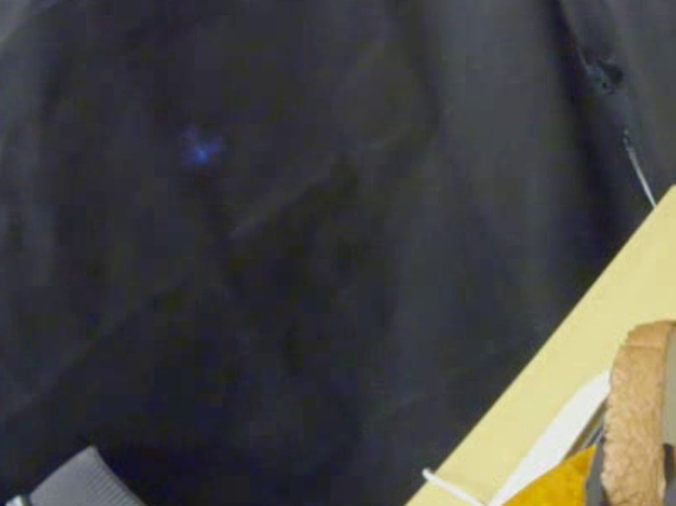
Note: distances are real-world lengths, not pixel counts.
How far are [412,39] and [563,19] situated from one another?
0.238 meters

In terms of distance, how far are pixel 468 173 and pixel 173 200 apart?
1.428 feet

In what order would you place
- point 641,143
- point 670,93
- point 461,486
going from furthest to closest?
point 641,143
point 670,93
point 461,486

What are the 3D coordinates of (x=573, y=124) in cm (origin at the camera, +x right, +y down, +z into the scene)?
(34.7, -22.9, 77.1)

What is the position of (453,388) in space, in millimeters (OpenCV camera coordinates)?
(174, 250, 870)

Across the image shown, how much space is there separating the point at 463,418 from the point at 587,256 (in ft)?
1.238

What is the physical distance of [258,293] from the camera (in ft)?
2.515

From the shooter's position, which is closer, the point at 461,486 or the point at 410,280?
the point at 461,486

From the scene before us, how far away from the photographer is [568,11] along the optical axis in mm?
731

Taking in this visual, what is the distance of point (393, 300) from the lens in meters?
0.829

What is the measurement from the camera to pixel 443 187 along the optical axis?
811 mm

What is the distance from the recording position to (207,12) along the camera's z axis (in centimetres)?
66.8

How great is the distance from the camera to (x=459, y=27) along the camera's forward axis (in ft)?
2.407

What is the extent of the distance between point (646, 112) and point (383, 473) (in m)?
0.788

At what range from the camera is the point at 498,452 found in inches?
16.61

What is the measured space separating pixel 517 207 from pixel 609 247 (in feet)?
0.641

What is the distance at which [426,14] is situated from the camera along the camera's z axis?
73.2 centimetres

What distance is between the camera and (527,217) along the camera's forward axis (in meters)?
0.819

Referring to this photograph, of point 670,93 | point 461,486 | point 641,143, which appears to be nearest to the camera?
point 461,486

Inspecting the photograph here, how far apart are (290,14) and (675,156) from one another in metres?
0.637

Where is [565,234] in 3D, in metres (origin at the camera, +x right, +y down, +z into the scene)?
(0.355, -0.034, 0.819)

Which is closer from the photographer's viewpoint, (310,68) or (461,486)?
(461,486)
